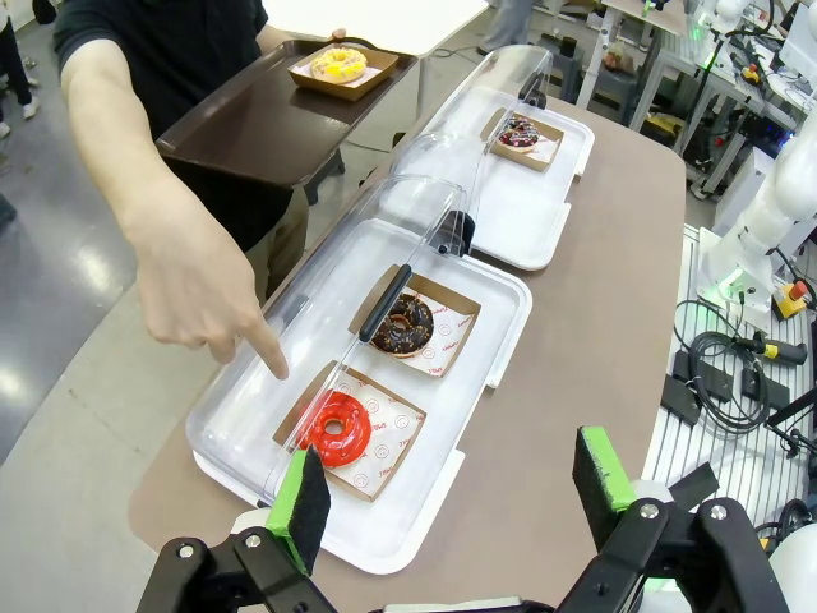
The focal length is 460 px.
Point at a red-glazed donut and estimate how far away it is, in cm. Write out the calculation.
Location: (338, 450)
Opposite edges: (315, 419), (366, 445)
Size in the image = √((366 − 315)² + (445 − 419)²) = 57 px
True size ≈ 7.2 cm
Depth = focal length × true size / size in the image = 460 × 7.2 / 57 = 58.1 cm
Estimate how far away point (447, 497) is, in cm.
54.6
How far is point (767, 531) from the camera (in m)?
0.674
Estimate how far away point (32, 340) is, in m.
1.513
